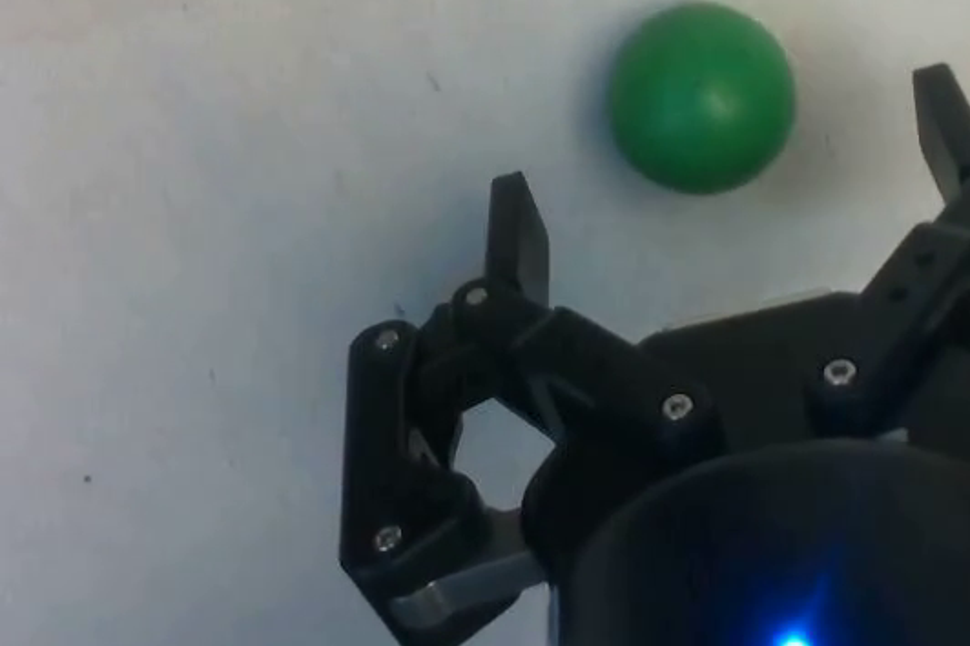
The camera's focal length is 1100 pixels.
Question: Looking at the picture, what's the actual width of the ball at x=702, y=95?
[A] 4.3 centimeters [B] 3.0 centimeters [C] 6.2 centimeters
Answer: A

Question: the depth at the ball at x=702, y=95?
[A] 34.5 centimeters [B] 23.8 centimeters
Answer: B

